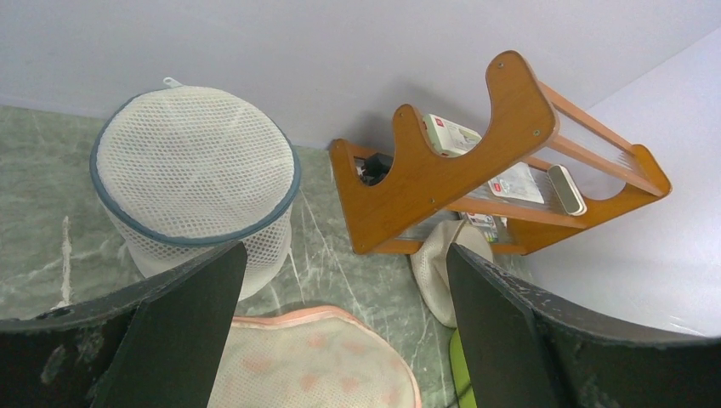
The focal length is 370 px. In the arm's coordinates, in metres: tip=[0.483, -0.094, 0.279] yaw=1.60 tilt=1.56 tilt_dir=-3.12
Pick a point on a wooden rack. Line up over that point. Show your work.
Wooden rack: pixel (428, 182)
Going straight down, the gripper lands at: (175, 377)
Error right in the image ≈ 0.180 m
Error up in the image ≈ 0.209 m
Image right, in the arm's axes = (cos(yaw), sin(yaw)) = (cos(1.60), sin(1.60)) = (-0.029, 1.000)
Image up, in the arm's axes = (-sin(yaw), cos(yaw)) = (-1.000, -0.029)
Move = error right × image right + error up × image up = 0.180 × (-0.029, 1.000) + 0.209 × (-1.000, -0.029) = (-0.214, 0.174) m
Goal = tip + move = (0.483, -0.094) + (-0.214, 0.174) = (0.269, 0.080) m
Length of the move = √((-0.214)² + 0.174²) = 0.276 m
Lined up before the move (within 0.02 m)? 0.276 ≥ 0.02, so no
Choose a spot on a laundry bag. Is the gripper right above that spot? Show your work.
Laundry bag: pixel (196, 166)
Going straight down, the gripper lands at: (175, 377)
Error right in the image ≈ -0.053 m, after correcting for the viewing angle (in raw pixels, the point is right of the landing spot)
Error up in the image ≈ 0.140 m
Image right, in the arm's axes = (cos(yaw), sin(yaw)) = (cos(1.60), sin(1.60)) = (-0.029, 1.000)
Image up, in the arm's axes = (-sin(yaw), cos(yaw)) = (-1.000, -0.029)
Move = error right × image right + error up × image up = -0.053 × (-0.029, 1.000) + 0.140 × (-1.000, -0.029) = (-0.138, -0.057) m
Goal = tip + move = (0.483, -0.094) + (-0.138, -0.057) = (0.345, -0.151) m
Length of the move = √((-0.138)² + (-0.057)²) = 0.149 m
Lined up (within 0.02 m)? 0.149 ≥ 0.02, so no
